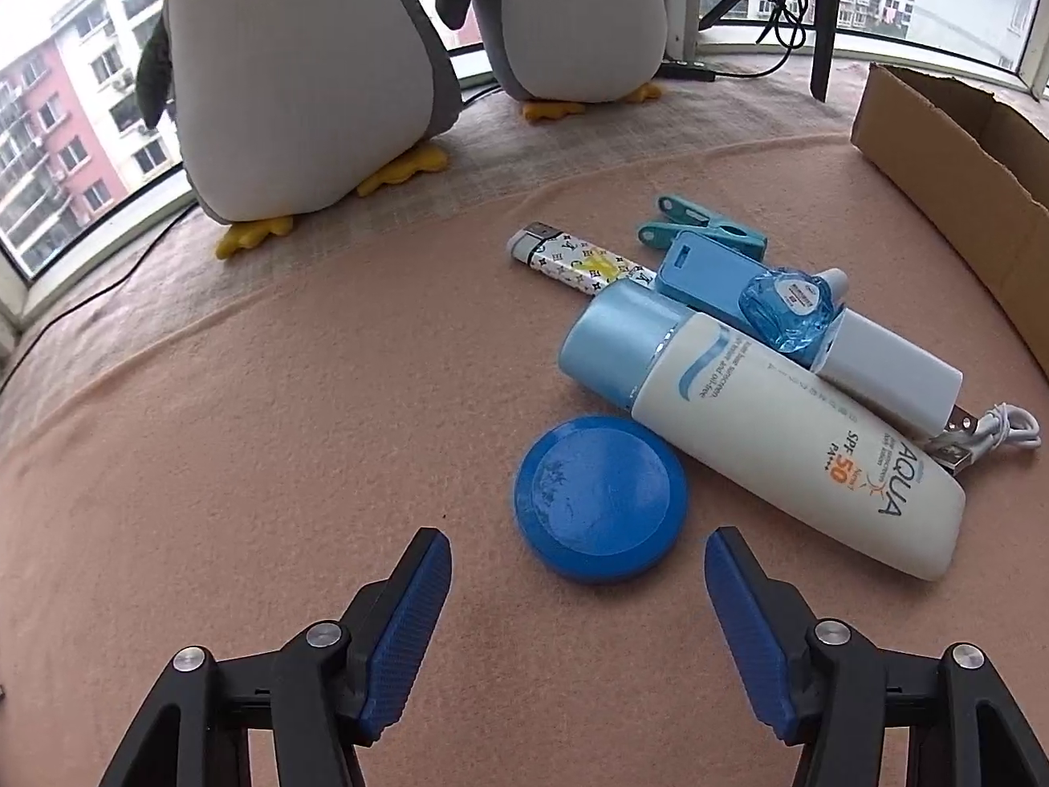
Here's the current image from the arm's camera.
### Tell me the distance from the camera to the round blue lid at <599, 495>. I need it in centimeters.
about 13.0 cm

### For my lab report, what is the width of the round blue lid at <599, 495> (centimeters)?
about 4.6 cm

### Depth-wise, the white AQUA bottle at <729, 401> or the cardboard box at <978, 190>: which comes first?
the white AQUA bottle

